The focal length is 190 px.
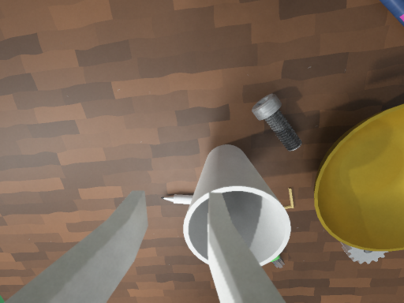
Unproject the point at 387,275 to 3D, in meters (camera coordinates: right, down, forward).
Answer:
(0.247, 0.164, 0.258)

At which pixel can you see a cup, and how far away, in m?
(240, 206), 0.178 m

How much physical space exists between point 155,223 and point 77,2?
244mm

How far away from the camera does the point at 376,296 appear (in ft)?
0.897

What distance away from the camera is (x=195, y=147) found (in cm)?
21.2

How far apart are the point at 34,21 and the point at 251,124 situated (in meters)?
0.225

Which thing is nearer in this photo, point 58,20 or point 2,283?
point 58,20

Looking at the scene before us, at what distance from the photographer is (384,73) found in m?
0.175

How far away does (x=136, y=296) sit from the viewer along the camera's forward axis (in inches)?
11.98

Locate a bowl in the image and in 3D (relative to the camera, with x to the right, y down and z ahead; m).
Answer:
(365, 184), at (0.177, 0.035, 0.210)

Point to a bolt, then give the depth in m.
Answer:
[276, 121], 0.178 m

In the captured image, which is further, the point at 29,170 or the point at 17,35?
the point at 29,170

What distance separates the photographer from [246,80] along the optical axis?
18.5cm

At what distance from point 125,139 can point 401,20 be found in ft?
0.882

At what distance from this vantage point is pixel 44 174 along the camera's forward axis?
0.773 ft

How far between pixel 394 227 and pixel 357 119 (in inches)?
4.74

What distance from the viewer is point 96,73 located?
19.1 centimetres

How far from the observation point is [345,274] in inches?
10.31

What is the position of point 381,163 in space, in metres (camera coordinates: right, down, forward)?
(0.186, 0.013, 0.201)

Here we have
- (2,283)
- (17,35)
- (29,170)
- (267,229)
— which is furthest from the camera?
(2,283)
